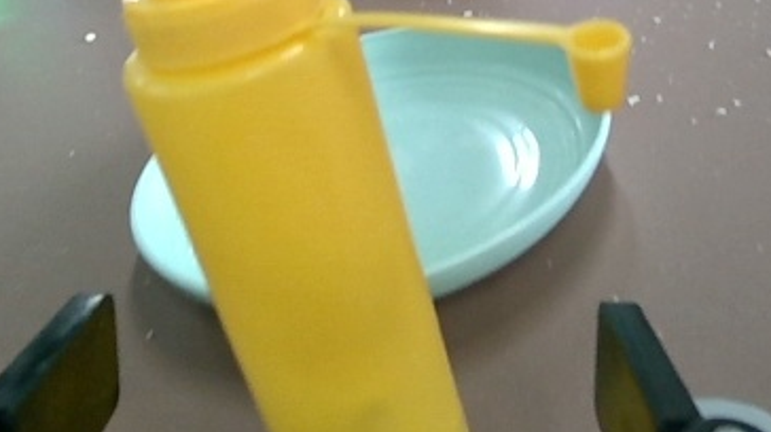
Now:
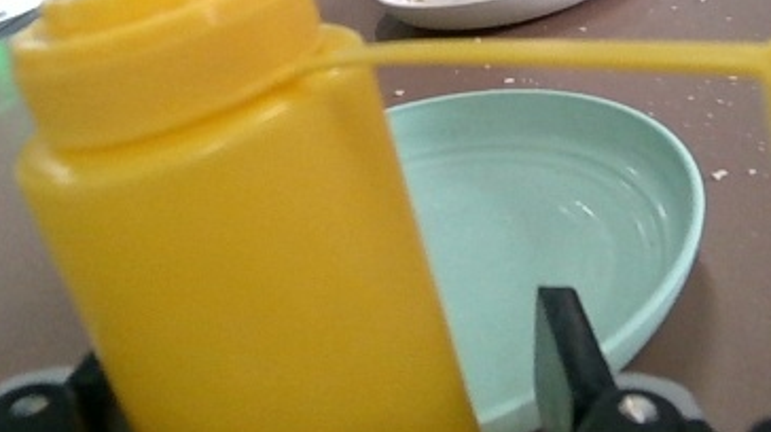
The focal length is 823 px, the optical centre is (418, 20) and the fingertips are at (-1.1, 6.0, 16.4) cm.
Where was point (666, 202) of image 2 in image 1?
[584, 120]
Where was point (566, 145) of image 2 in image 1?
[509, 72]
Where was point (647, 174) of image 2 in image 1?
[572, 98]
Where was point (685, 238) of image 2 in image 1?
[591, 148]
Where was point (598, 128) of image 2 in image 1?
[537, 60]
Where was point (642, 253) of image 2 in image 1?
[562, 158]
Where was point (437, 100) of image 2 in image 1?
[404, 30]
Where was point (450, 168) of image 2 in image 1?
[412, 88]
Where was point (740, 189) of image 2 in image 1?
[648, 113]
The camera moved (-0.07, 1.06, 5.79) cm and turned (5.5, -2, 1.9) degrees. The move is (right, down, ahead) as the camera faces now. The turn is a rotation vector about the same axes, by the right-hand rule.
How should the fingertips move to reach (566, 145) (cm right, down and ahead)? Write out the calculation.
In image 1: (509, 72)
Lens distortion: small
With the camera's turn undone = (509, 72) rotated by (-5.5, 2, -1.9) degrees = (542, 149)
Disparity in x = 542 − 566 = -24 px
Pixels from centre = 542 − 418 = 124 px
Depth = (focal length × move right − pixels from centre × move ahead) ÷ disparity = (823 × (-0.07) − 124 × 5.79) ÷ (-24) = (-57.61 − 717.96) ÷ (-24) = -775.57 ÷ (-24) = 32.3 cm
Right of the camera = (x − centre x) × depth ÷ focal length = (566 − 418) × 32.3 ÷ 823 = 5.8 cm
Down from the camera = (y − centre y) × depth ÷ focal length = (145 − 20) × 32.3 ÷ 823 = 4.9 cm
Offset = (right, down, depth) − fingertips = (5.8, 4.9, 32.3) − (-1.1, 6.0, 16.4) = (6.9, -1.1, 15.9) cm
Would closing now pinch that exact spot? no
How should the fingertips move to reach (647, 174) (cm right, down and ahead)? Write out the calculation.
In image 1: (572, 98)
Lens distortion: small
With the camera's turn undone = (572, 98) rotated by (-5.5, 2, -1.9) degrees = (608, 174)
Disparity in x = 608 − 647 = -39 px
Pixels from centre = 608 − 418 = 190 px
Depth = (focal length × move right − pixels from centre × move ahead) ÷ disparity = (823 × (-0.07) − 190 × 5.79) ÷ (-39) = (-57.61 − 1100.1) ÷ (-39) = -1157.71 ÷ (-39) = 29.7 cm
Right of the camera = (x − centre x) × depth ÷ focal length = (647 − 418) × 29.7 ÷ 823 = 8.3 cm
Down from the camera = (y − centre y) × depth ÷ focal length = (174 − 20) × 29.7 ÷ 823 = 5.6 cm
Offset = (right, down, depth) − fingertips = (8.3, 5.6, 29.7) − (-1.1, 6.0, 16.4) = (9.4, -0.4, 13.3) cm
Would closing now pinch that exact spot? no
